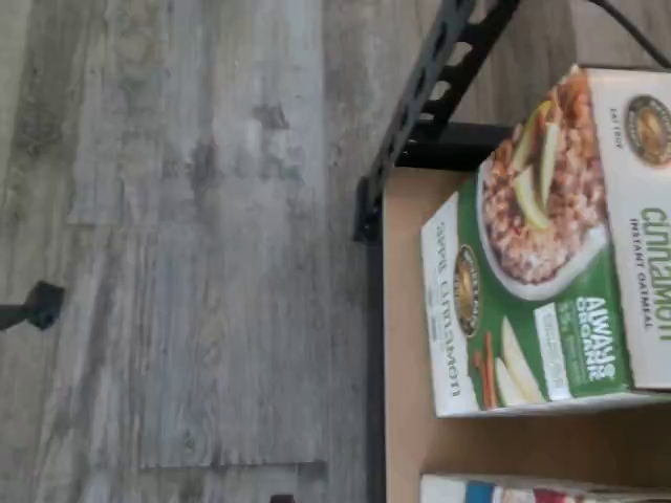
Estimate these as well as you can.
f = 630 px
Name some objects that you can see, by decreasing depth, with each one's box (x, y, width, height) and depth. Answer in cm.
- cardboard box: [383, 168, 288, 335]; 41.3 cm
- black metal shelf frame: [353, 0, 168, 243]; 40.9 cm
- green oatmeal box: [421, 67, 250, 349]; 25.5 cm

